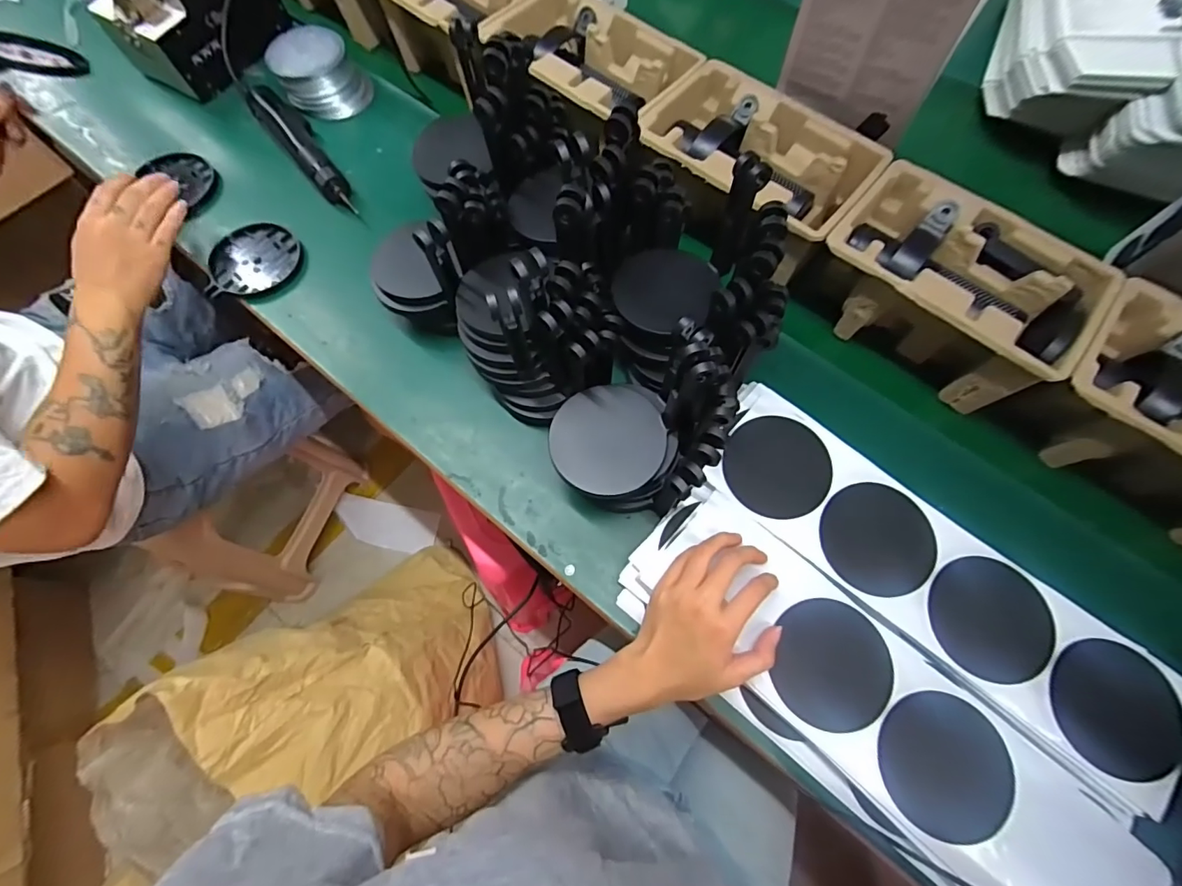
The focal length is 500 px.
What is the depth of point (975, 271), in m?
0.45
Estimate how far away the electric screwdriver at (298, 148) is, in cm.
62.2
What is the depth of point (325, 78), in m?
0.63
